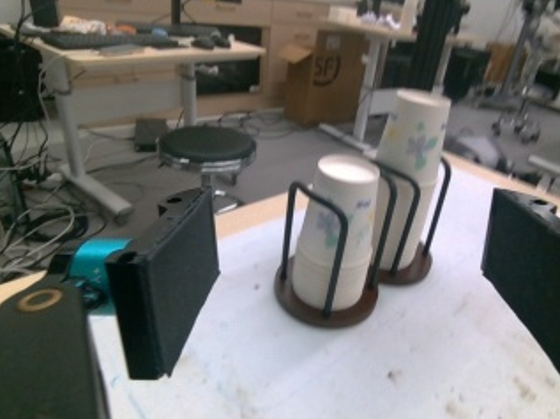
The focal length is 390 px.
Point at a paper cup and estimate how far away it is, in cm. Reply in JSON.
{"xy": [410, 145], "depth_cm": 36.4}
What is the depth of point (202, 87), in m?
2.576
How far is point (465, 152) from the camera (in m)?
2.055
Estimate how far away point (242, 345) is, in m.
0.329
